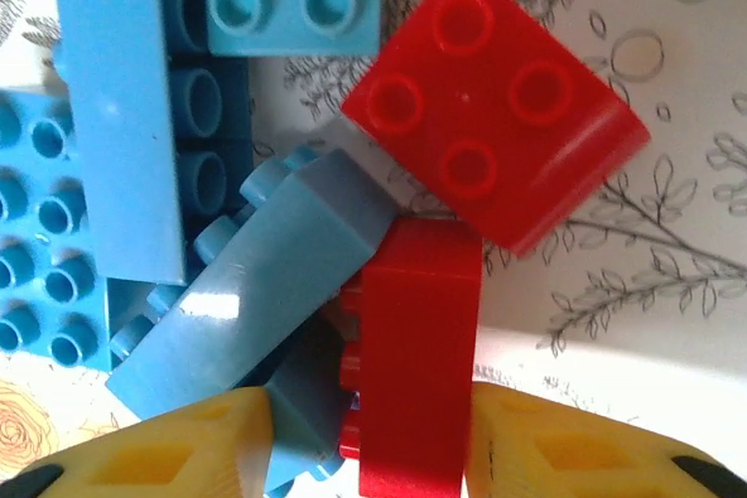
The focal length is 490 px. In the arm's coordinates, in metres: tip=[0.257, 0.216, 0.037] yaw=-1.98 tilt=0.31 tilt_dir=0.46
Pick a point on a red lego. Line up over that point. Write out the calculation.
Red lego: pixel (476, 100)
Going straight down, the gripper lands at: (364, 406)
Gap right in the image ≈ 0.018 m
Gap up in the image ≈ 0.056 m
Image right, in the arm's axes = (cos(yaw), sin(yaw)) = (cos(-1.98), sin(-1.98)) = (-0.398, -0.917)
Image up, in the arm's axes = (-sin(yaw), cos(yaw)) = (0.917, -0.398)
Move = gap right × image right + gap up × image up = 0.018 × (-0.398, -0.917) + 0.056 × (0.917, -0.398) = (0.044, -0.039) m
Goal = tip + move = (0.257, 0.216) + (0.044, -0.039) = (0.301, 0.177) m
Distance to move = √(0.044² + (-0.039)²) = 0.059 m
Lined up before moving (within 0.02 m)? 0.059 ≥ 0.02, so no
